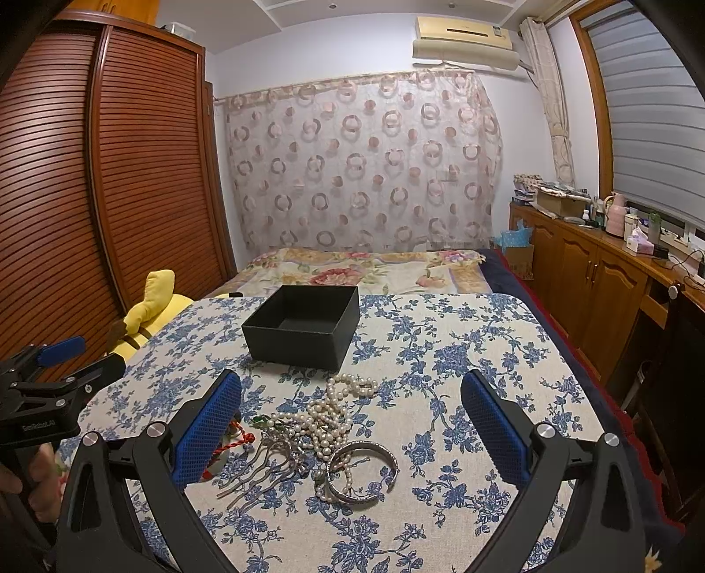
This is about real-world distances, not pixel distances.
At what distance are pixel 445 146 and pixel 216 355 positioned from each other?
2.14m

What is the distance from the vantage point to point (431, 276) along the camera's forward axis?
48.78 inches

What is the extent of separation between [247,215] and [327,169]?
32.59 inches

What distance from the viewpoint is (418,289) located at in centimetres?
114.5

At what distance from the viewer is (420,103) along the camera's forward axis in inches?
66.34

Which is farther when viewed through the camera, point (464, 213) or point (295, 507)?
point (464, 213)

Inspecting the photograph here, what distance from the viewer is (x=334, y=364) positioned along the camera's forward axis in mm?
319

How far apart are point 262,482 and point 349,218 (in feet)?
7.05

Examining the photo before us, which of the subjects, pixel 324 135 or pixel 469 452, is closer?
pixel 469 452

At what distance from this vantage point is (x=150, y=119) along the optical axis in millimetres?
721

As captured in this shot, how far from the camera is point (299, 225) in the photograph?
7.365ft

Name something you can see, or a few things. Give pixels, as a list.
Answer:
- silver cuff bangle (364, 472)
- pearl necklace (328, 417)

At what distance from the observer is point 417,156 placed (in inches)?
74.46

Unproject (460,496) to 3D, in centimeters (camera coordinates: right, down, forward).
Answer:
(8.9, 16.1, 16.4)

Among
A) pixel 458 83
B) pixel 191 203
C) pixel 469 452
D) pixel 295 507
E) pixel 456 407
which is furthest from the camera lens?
pixel 458 83

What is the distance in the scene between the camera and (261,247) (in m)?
2.37

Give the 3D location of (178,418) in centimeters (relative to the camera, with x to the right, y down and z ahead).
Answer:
(-5.7, 4.0, 7.0)

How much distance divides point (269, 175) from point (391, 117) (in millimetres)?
1108
